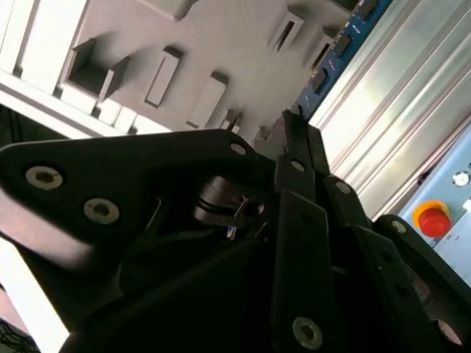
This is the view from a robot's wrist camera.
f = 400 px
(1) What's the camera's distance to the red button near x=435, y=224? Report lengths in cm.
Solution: 38.5 centimetres.
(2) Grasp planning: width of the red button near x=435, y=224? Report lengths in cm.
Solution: 2.9 centimetres.
